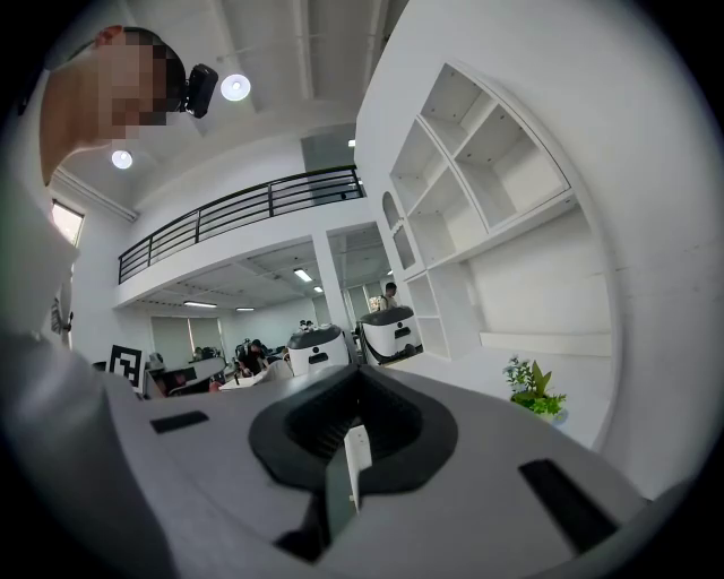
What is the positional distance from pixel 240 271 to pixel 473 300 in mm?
3884

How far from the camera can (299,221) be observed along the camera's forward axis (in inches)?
91.21

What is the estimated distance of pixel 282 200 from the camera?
2563mm

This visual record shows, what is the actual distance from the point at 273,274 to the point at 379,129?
336.4cm

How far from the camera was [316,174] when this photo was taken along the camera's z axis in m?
2.65

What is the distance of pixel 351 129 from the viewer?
9.921 ft

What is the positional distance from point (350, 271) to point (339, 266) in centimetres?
46.1

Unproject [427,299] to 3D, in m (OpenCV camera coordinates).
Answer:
(0.443, 0.101, 1.092)

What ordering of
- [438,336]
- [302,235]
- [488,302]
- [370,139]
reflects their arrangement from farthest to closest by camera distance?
[302,235]
[370,139]
[438,336]
[488,302]

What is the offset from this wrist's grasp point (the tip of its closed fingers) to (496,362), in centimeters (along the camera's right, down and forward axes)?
(61.1, 29.8, 49.7)

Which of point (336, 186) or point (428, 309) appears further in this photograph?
point (336, 186)

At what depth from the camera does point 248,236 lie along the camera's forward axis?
223.2 centimetres

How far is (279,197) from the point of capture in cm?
253.6

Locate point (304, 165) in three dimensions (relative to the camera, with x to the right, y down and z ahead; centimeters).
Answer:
(-109.5, -233.0, 287.9)

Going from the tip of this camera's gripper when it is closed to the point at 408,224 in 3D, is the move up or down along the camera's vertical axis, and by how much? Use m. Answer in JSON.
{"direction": "up", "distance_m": 0.380}

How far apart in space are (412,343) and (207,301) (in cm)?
556.3

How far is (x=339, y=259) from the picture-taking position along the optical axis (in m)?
3.77

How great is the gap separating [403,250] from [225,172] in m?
4.07

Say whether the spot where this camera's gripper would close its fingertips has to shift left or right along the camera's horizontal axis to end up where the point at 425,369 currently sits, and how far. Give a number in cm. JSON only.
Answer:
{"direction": "right", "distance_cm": 35.1}

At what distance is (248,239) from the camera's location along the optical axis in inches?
87.77

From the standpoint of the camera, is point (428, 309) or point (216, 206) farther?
point (216, 206)

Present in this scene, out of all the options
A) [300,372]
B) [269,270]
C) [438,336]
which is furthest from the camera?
[269,270]

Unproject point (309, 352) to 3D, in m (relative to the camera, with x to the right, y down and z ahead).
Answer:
(-0.430, 0.575, 1.345)

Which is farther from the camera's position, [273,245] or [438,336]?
[273,245]

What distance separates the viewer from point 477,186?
488mm

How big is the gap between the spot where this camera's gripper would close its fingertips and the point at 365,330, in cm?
160.0

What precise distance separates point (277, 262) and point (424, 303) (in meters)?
3.31
